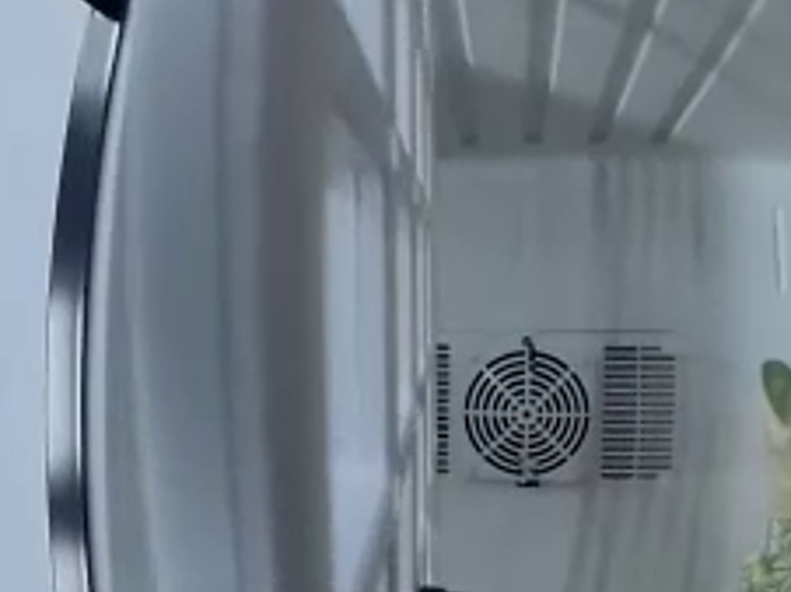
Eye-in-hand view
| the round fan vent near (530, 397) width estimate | 8.2 cm |
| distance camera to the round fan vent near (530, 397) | 33.2 cm |
